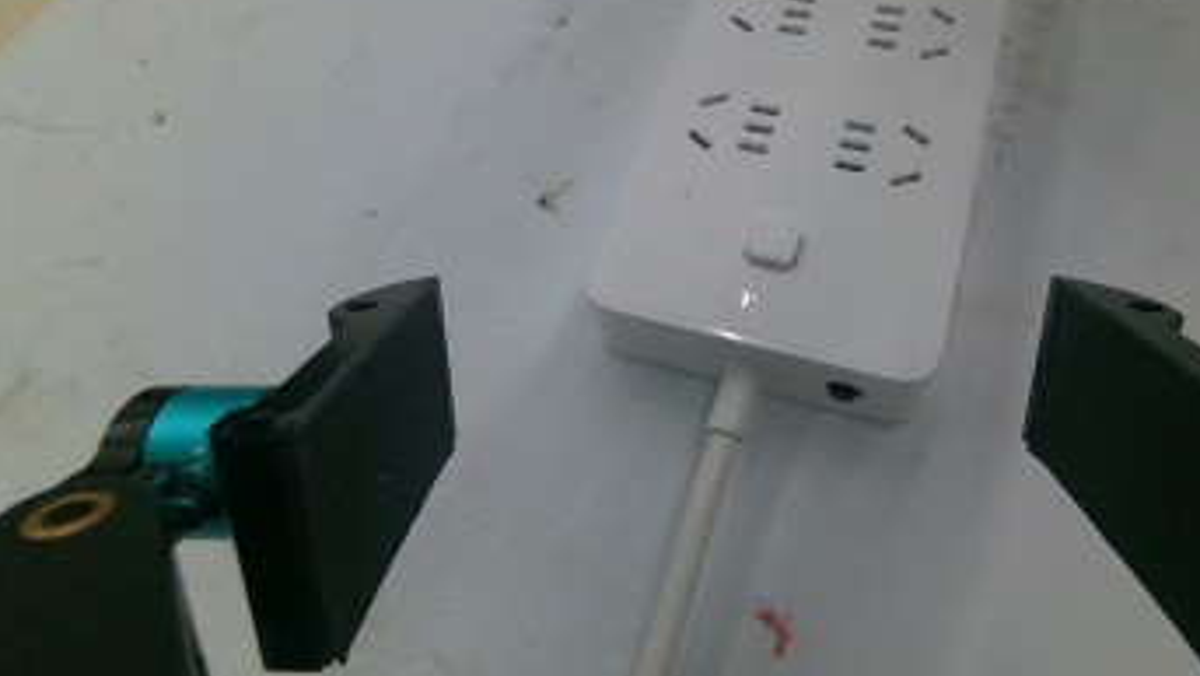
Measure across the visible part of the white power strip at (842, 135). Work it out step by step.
Physical size: about 8.5 cm
Edges: (658, 101), (978, 161)
Size in the image = sqrt((978 - 658)^2 + (161 - 101)^2) = 326 px
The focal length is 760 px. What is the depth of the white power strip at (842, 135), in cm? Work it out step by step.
Distance from the camera = focal length * physical size / size in the image = 760 * 8.5 / 326 = 19.8 cm
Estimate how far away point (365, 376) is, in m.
0.082
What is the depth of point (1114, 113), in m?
0.225
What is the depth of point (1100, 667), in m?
0.163
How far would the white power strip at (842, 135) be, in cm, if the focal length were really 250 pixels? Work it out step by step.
Distance from the camera = focal length * physical size / size in the image = 250 * 8.5 / 326 = 6.5 cm
